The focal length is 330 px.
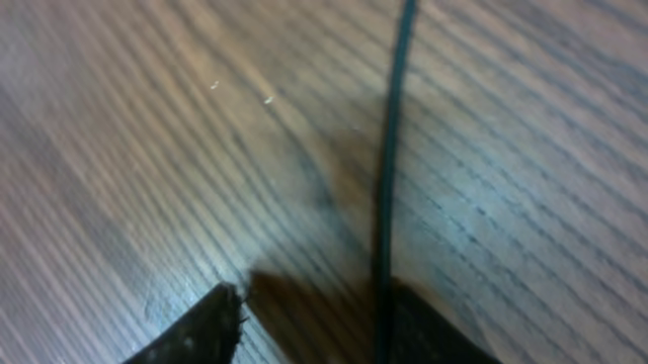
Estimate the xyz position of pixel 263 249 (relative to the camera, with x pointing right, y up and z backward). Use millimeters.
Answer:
(-18, -22, -105)

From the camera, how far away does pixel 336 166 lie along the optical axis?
0.336 feet

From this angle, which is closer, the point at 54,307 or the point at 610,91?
the point at 610,91

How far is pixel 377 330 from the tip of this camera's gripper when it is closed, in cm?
2.1

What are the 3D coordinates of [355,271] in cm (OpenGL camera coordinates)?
(1.1, -2.8, -10.1)

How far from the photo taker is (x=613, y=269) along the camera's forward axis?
0.09m

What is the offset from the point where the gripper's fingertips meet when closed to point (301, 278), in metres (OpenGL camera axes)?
(-0.006, 0.004, -0.008)

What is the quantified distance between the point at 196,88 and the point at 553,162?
0.11m

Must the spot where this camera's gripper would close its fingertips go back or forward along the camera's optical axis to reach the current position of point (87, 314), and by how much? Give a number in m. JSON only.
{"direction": "forward", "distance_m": 0.018}

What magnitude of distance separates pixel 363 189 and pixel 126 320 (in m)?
0.09

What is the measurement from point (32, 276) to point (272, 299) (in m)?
0.09

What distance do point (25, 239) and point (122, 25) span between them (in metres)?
0.08

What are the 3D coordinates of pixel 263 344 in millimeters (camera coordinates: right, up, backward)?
(-18, -52, -104)

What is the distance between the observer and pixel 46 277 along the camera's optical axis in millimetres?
115

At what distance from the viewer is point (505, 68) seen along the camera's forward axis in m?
0.10

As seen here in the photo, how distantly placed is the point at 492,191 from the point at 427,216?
0.066 feet

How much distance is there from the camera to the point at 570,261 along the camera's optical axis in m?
0.09

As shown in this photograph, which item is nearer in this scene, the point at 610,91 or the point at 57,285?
the point at 610,91

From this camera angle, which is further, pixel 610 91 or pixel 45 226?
pixel 45 226

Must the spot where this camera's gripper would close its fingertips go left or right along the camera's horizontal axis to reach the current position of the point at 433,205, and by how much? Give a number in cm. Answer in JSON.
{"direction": "right", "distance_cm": 3.4}

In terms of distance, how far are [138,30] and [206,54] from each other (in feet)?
0.09

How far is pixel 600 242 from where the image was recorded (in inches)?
3.61

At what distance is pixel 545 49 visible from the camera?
3.74 inches

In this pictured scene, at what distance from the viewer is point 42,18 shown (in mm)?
118

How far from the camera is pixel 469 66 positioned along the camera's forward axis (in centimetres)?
9.8
